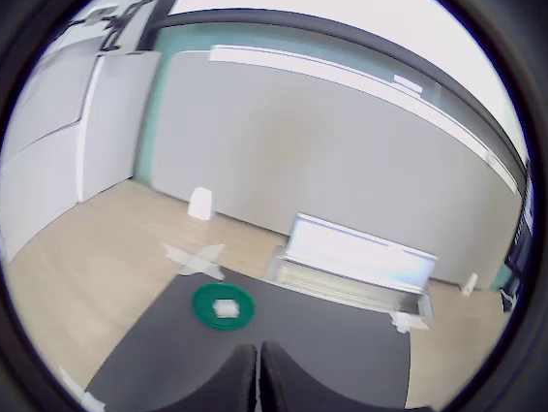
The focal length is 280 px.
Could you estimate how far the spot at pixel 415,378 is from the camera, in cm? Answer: Estimated at 23.5 cm.
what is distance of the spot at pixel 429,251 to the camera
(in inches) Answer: Depth: 17.6 in.
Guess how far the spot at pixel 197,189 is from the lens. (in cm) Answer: I'd estimate 52.9 cm.
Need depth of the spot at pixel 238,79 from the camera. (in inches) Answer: 16.8 in.
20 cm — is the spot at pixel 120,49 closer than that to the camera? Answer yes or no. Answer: no
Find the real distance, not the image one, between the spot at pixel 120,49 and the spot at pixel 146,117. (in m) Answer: Roughly 0.223 m.
